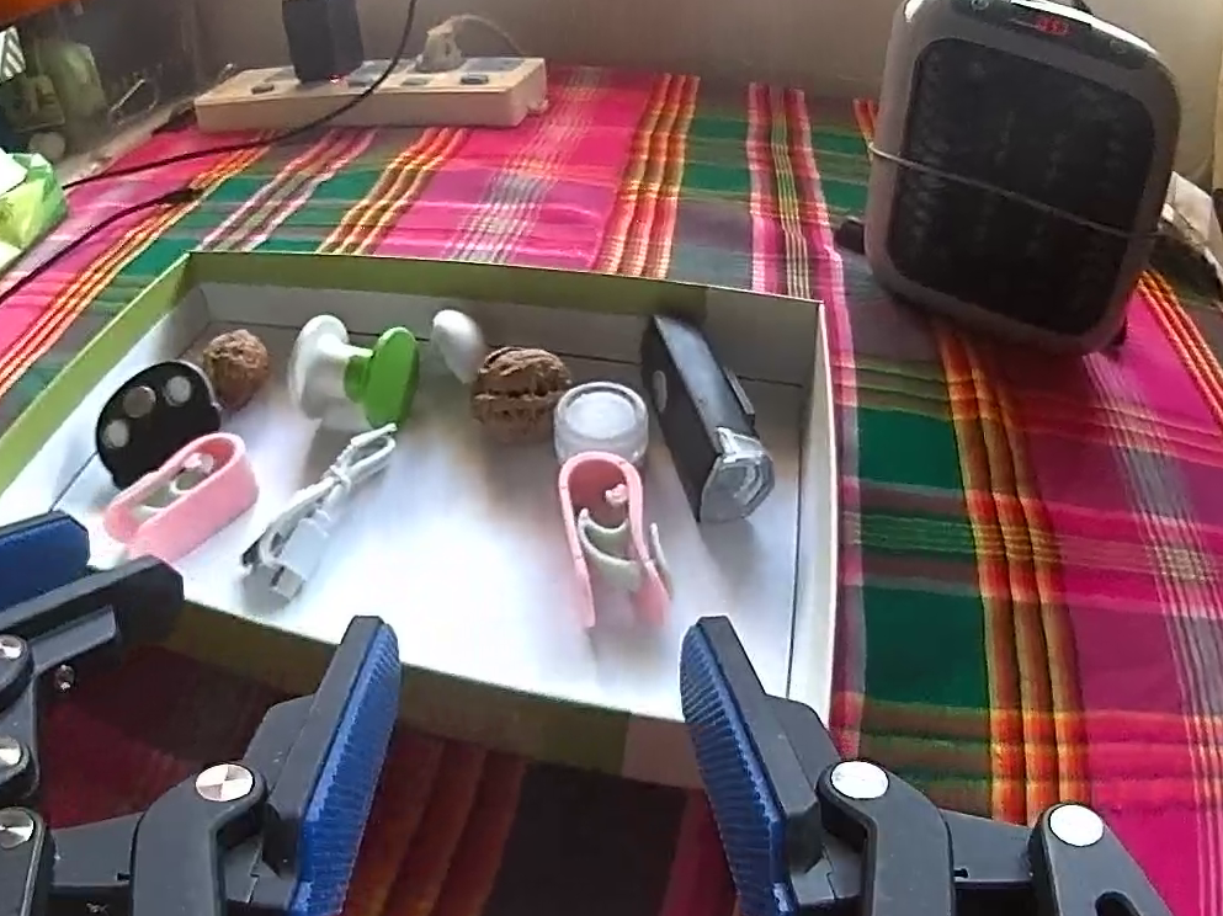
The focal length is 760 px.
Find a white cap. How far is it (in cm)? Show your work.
Pixel: (602, 416)
Edges: (554, 420), (647, 424)
Apparent span = sqrt((647 - 554)^2 + (424 - 420)^2) = 93 px
Real span: about 2.6 cm
Depth = focal length * real span / apparent span = 760 * 2.6 / 93 = 21.2 cm
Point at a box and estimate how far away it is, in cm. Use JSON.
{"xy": [452, 544], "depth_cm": 20.6}
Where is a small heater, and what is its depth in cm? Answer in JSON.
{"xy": [1027, 128], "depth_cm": 20.4}
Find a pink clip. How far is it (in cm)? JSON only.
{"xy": [171, 511], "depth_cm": 19.6}
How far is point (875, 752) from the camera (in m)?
0.154
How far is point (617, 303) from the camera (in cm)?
24.2
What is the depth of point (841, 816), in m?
0.072
